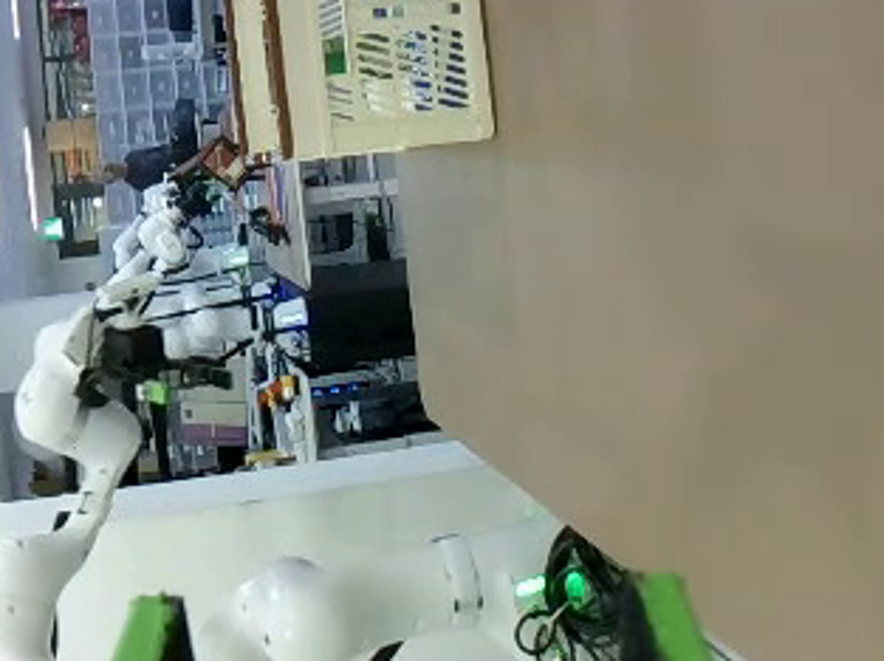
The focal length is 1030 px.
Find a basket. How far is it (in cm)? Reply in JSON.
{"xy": [388, 26], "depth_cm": 86.0}
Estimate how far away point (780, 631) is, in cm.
53.1
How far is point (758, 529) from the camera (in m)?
0.546
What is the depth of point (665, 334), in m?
0.638
